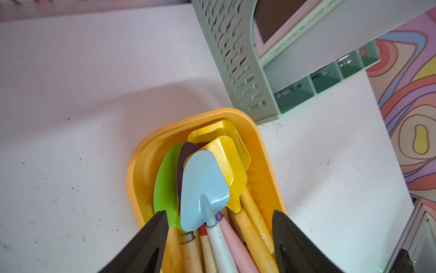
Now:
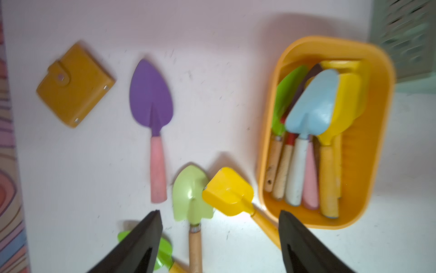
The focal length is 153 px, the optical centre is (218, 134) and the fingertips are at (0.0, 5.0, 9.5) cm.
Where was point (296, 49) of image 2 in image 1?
[157, 138]
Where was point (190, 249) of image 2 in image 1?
out of view
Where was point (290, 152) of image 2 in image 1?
[208, 244]
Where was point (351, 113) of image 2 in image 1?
[242, 168]
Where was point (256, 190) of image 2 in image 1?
out of view
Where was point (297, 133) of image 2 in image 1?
[204, 222]
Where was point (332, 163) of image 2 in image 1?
[251, 228]
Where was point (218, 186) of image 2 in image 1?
out of view
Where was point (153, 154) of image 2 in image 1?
out of view
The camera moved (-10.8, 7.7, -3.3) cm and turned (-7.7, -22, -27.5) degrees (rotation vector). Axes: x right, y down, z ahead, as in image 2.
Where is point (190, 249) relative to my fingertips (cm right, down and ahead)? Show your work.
In image 1: out of view, so can't triangulate
Depth ≈ 27.1 cm
Right of the camera ≈ -5.0 cm
Down from the camera ≈ 19.1 cm
From the fingertips = (right, down, depth) − fingertips = (-5.0, 19.1, 27.1) − (0.0, 5.0, 9.5) = (-5.0, 14.1, 17.6) cm
Between the fingers? no
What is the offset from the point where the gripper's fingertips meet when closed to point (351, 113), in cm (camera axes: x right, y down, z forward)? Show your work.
In image 1: (242, 168)
Lens distortion: small
Corrected for the turn = (242, 168) rotated by (7.7, 22, 27.5) degrees = (289, 173)
Shift in x = 289 − 351 = -62 px
Pixels from centre = 289 − 218 = 71 px
Depth = (focal length × move right − pixels from centre × move ahead) ÷ shift = (153 × (-10.8) − 71 × (-3.3)) ÷ (-62) = (-1652.4 − (-234.3)) ÷ (-62) = -1418.1 ÷ (-62) = 22.9 cm
Right of the camera ≈ 20.0 cm
Down from the camera ≈ -2.8 cm
From the fingertips = (right, down, depth) − fingertips = (20.0, -2.8, 22.9) − (0.0, 5.0, 9.5) = (20.0, -7.8, 13.4) cm
Between the fingers? no
